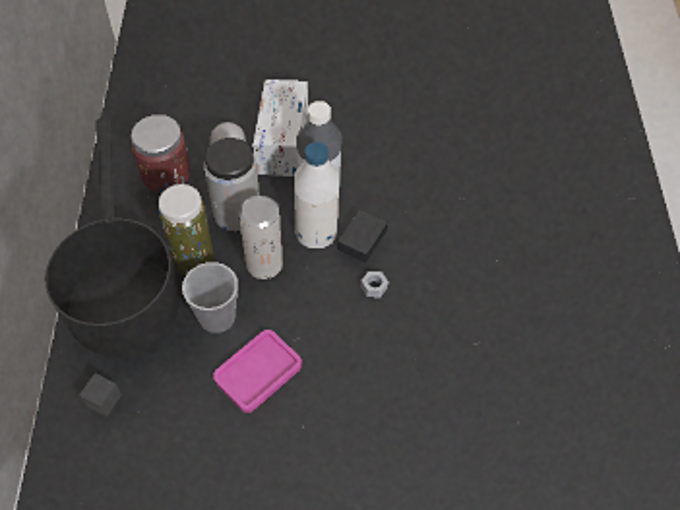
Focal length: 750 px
Question: Distance of pixel 169,130 relative to the jar located at 159,152? No need to be exact.
Answer: Approximately 0.04 meters.

Question: For this image, determine the depth of the jar located at 159,152. No need to be exact.
Answer: Approximately 1.09 meters.

Question: Can you measure pixel 150,291 to pixel 152,173? No need to be exact.
Answer: Approximately 0.19 meters.

